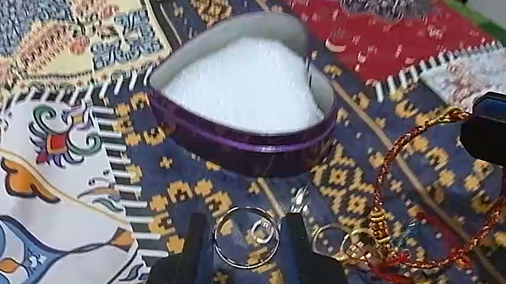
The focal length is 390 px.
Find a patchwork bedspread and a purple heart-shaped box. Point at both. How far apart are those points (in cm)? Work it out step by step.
Patchwork bedspread: at (0, 173), depth: about 17.2 cm
Purple heart-shaped box: at (248, 153), depth: about 18.6 cm
Difference in the image plane: about 13.0 cm
Depth difference = 18.6 - 17.2 = 1.4 cm
Straight-line distance = sqrt(difference in the image plane^2 + depth difference^2) = sqrt(13.0^2 + 1.4^2) = 13.1 cm
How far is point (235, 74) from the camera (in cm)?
21.2
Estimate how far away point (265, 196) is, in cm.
19.2
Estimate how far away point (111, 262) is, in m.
0.156
